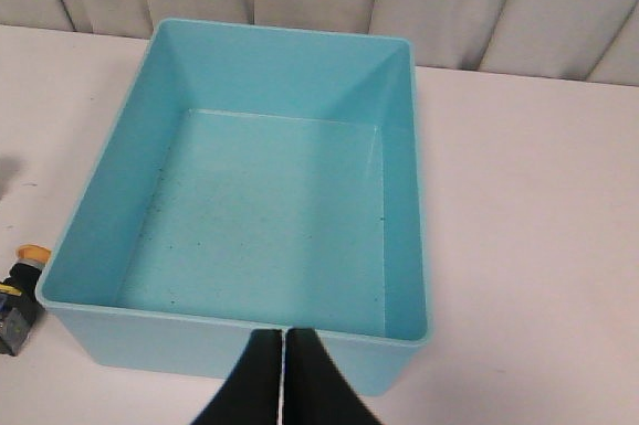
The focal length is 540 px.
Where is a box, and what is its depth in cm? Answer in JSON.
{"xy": [249, 200], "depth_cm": 50.8}
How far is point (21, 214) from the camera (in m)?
0.49
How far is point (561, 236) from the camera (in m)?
0.50
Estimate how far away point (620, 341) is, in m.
0.44
